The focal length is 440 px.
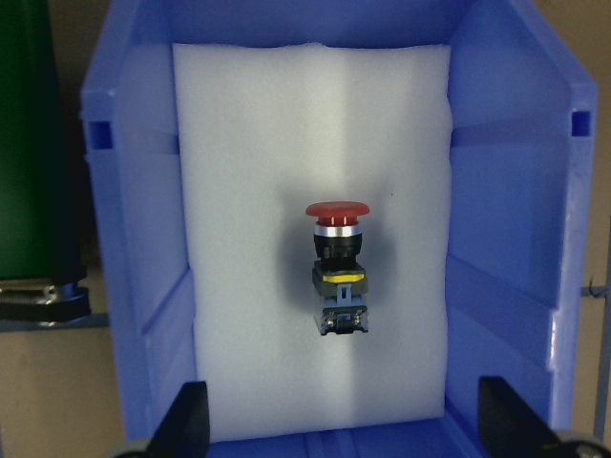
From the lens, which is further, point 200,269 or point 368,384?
point 368,384

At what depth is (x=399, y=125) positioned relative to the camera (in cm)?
29.6

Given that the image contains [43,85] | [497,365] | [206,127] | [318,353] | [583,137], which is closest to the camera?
[583,137]

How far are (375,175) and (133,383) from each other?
0.192 meters

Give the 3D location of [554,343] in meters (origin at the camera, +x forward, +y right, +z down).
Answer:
(0.210, 0.117, 0.054)

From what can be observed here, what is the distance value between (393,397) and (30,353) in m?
0.260

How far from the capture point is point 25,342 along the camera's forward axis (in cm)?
31.0

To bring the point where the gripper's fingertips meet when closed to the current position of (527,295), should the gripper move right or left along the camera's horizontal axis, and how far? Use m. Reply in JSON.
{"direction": "right", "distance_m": 0.100}

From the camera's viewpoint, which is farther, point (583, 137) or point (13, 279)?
point (13, 279)

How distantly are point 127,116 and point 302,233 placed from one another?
14.5cm

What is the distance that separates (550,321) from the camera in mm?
209

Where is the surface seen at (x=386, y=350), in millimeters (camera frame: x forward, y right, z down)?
(317, 56, 87)

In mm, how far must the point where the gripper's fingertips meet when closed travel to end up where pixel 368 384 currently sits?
170

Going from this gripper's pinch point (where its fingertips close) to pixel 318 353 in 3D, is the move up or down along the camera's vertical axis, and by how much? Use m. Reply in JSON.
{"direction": "down", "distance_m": 0.030}

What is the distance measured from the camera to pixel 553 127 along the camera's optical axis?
20.1 centimetres

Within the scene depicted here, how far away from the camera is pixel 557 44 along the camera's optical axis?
0.666ft

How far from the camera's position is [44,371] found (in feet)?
1.032

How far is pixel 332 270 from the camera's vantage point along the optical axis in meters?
0.266

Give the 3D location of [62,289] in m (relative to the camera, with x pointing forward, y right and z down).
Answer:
(0.245, -0.135, 0.033)

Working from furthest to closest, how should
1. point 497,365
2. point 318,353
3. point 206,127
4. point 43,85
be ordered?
point 318,353 > point 206,127 > point 497,365 > point 43,85

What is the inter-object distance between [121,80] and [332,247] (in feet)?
0.479

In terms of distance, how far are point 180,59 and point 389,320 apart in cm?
22.0

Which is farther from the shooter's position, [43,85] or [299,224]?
[299,224]

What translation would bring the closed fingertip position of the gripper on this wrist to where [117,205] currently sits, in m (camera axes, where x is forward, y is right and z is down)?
(0.017, -0.087, -0.067)

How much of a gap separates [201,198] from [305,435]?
18.2 cm

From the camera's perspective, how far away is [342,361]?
0.315 meters

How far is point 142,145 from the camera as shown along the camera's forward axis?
8.05 inches
